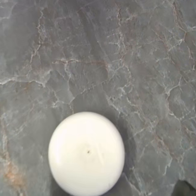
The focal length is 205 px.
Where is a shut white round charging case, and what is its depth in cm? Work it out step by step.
Position in the image: (86, 154)
Edge pixels: (48, 161), (124, 148)
Size in pixels = sqrt((124 - 48)^2 + (161 - 148)^2) = 77 px
Actual size ≈ 4.9 cm
Distance = focal length * actual size / size in pixels = 205 * 4.9 / 77 = 13.0 cm
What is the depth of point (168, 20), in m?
0.188
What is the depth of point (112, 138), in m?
0.134
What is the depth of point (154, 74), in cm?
17.0
